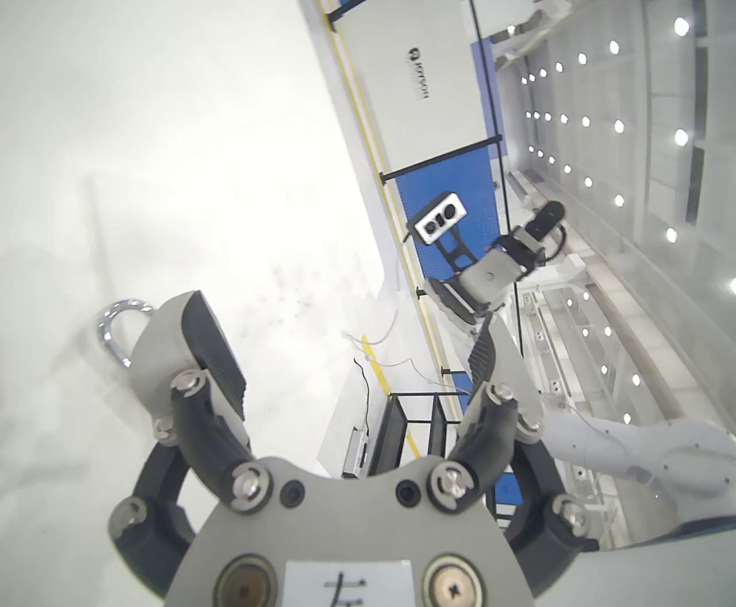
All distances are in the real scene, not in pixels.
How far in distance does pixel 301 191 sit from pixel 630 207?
256.09 inches

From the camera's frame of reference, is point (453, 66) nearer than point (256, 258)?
No

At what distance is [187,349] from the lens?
85 mm

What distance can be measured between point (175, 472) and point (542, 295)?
6434mm

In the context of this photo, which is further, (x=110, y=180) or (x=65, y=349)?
(x=110, y=180)

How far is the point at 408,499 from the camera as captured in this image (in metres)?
0.059

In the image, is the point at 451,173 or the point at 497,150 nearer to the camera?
the point at 497,150

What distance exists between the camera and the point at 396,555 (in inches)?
1.89

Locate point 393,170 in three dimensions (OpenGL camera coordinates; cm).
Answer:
(35.9, 137.2, -280.5)

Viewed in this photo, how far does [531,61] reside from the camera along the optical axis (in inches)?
217.53

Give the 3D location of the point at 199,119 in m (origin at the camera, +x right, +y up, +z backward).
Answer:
(-0.138, 0.161, -0.230)

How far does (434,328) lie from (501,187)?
6.534 ft

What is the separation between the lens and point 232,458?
68 mm

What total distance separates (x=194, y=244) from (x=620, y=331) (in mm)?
6191

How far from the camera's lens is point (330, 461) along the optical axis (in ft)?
4.823

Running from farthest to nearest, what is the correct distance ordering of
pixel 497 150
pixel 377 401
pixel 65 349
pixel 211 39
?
pixel 497 150 > pixel 377 401 > pixel 211 39 > pixel 65 349

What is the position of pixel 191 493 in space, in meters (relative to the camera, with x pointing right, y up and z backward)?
(-0.122, -0.138, -0.191)

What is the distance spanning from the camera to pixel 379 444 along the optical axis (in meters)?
1.882

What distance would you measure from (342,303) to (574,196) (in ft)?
24.264

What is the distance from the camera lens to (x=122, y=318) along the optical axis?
0.164m

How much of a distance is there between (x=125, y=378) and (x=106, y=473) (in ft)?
0.177

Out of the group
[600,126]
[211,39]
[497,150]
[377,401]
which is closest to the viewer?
[211,39]

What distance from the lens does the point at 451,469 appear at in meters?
0.061
